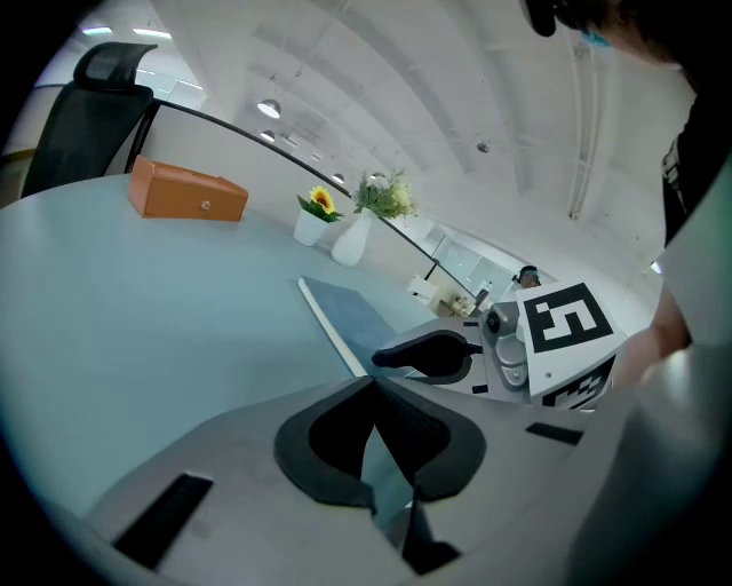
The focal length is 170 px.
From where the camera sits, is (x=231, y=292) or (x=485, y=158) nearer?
(x=231, y=292)

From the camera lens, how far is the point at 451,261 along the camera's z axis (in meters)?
5.027

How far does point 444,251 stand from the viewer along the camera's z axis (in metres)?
5.193

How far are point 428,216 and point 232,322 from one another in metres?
4.781

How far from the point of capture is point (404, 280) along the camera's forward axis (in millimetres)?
1244

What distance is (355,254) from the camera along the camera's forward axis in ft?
1.856

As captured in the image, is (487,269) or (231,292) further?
(487,269)

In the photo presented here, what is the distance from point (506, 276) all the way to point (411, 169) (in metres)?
3.960

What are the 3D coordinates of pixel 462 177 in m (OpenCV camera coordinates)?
(2.321, -2.834, 3.511)

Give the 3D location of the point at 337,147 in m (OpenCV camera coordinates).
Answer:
(-0.927, -4.387, 4.270)

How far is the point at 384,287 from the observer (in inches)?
24.94

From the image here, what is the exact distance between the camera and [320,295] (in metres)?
0.260

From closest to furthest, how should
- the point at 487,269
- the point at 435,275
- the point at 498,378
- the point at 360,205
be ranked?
the point at 498,378 → the point at 360,205 → the point at 435,275 → the point at 487,269

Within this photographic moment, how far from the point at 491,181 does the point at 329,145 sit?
4.581 m

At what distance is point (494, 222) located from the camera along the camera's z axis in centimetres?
302.6

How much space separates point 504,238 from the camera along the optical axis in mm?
2863

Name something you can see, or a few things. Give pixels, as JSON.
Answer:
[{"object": "orange box", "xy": [187, 192]}]

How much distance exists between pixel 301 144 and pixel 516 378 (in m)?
6.768
